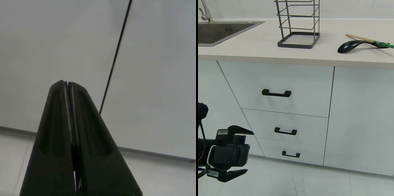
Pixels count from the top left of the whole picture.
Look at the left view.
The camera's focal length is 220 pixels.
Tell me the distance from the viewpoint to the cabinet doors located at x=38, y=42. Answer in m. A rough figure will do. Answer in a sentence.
Seen from the camera, the cabinet doors located at x=38, y=42 lies at a depth of 0.42m.
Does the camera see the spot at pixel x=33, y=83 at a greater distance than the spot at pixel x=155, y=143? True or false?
false
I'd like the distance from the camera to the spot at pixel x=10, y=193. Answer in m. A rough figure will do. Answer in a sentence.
The depth of the spot at pixel x=10, y=193 is 0.64m.
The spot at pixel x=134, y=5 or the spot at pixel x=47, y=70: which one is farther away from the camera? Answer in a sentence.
Of the spot at pixel x=134, y=5 and the spot at pixel x=47, y=70, the one farther from the camera is the spot at pixel x=47, y=70.
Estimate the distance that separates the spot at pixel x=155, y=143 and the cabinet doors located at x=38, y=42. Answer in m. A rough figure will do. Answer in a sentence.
The spot at pixel x=155, y=143 and the cabinet doors located at x=38, y=42 are 0.47m apart.
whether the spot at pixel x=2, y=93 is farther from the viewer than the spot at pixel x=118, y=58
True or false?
true
